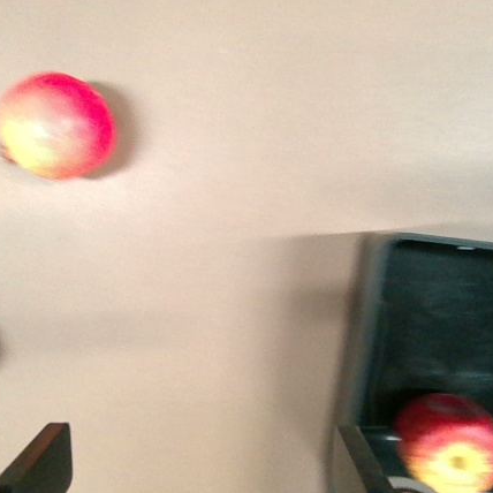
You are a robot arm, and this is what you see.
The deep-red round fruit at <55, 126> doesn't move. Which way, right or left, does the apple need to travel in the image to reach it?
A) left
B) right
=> A)
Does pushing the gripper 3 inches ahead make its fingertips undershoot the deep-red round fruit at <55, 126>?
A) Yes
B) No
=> A)
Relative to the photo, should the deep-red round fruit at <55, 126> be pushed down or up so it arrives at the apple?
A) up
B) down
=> B)
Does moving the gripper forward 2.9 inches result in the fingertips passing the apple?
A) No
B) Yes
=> A)
